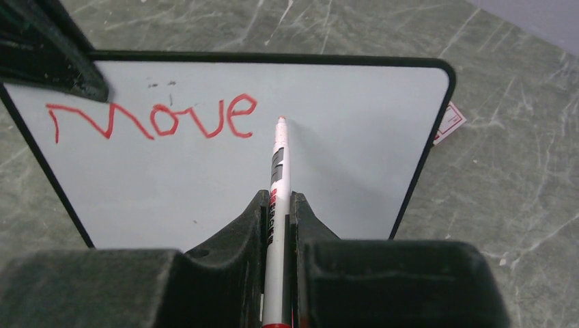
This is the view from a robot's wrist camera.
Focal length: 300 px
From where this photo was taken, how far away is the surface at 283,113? About 21.2 cm
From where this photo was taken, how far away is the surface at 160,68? About 18.4 cm
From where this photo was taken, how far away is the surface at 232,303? About 6.0 cm
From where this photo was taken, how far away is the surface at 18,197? About 31.7 cm
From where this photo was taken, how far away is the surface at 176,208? About 25.6 cm
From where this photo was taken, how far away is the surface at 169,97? About 19.6 cm
